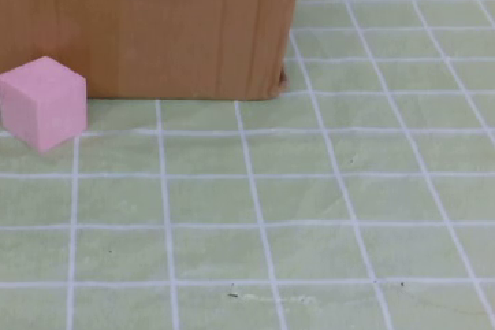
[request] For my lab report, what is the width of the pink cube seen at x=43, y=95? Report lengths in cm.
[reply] It's about 4.7cm across.
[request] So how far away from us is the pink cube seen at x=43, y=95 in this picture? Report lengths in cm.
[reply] Around 40.7cm.
